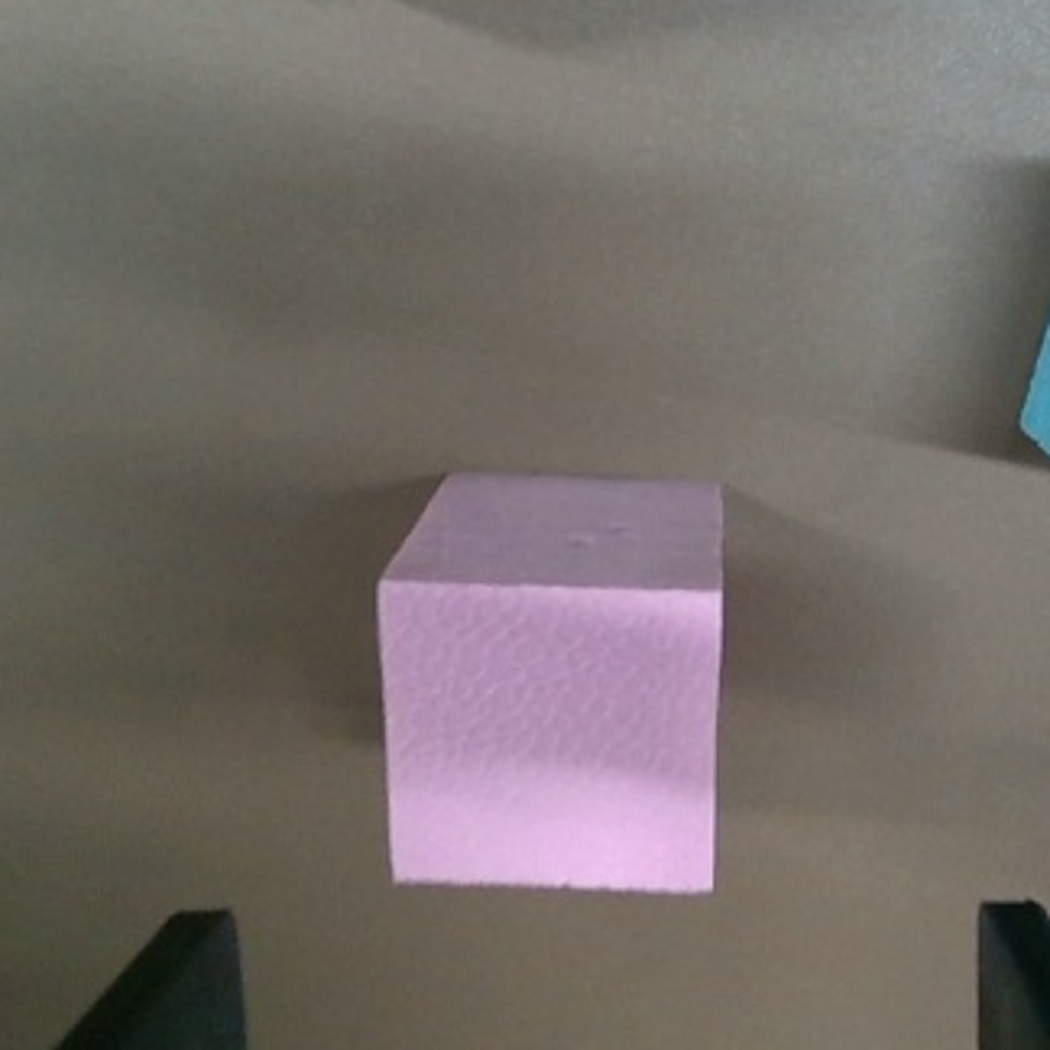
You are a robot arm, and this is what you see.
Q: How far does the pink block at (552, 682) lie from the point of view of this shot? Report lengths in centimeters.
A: 21.0 cm.
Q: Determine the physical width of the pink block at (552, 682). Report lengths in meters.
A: 0.056 m.
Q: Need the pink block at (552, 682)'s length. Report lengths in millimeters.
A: 81 mm.
